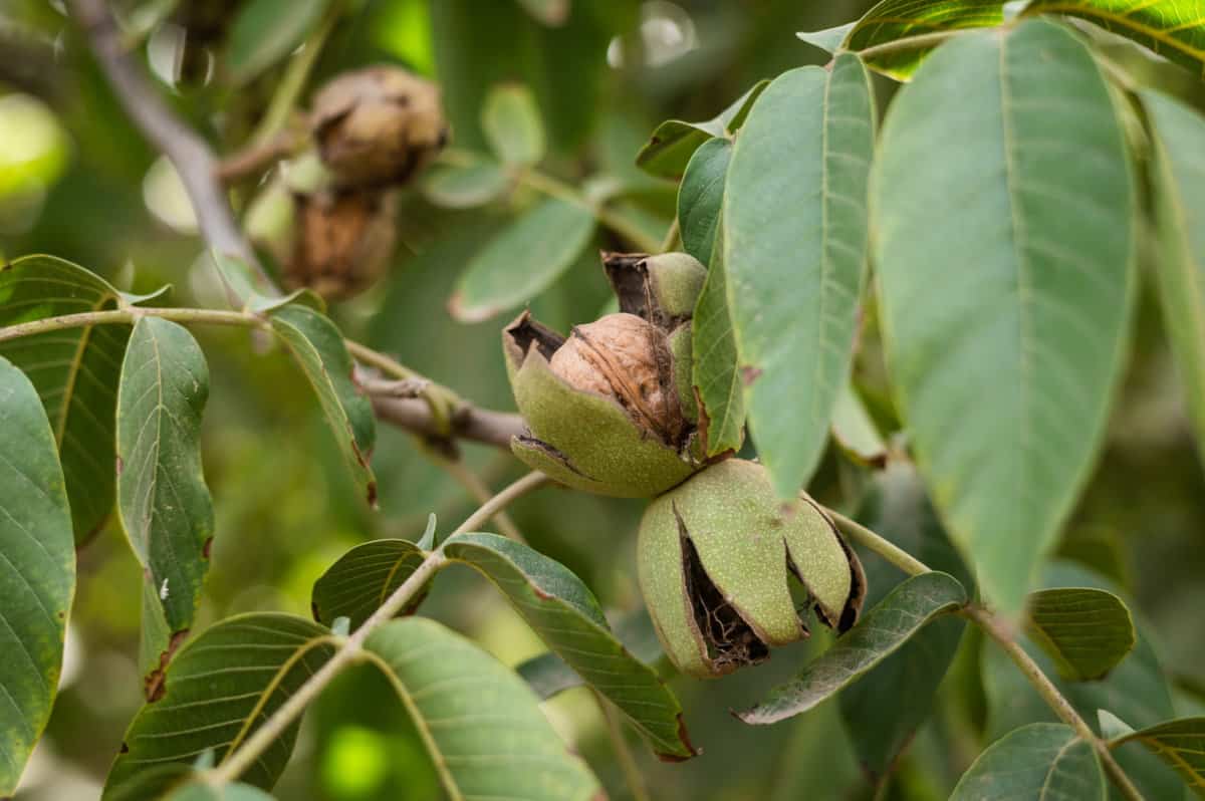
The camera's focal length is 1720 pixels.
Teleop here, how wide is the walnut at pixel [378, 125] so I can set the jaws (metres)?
0.040 m
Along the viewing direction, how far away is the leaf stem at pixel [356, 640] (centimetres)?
34.4 cm
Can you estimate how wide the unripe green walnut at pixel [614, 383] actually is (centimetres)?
4.5 cm
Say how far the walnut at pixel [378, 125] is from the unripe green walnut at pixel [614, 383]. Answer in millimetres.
231 mm
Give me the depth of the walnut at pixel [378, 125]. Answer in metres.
0.578 m
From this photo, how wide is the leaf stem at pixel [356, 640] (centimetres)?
0.3 cm
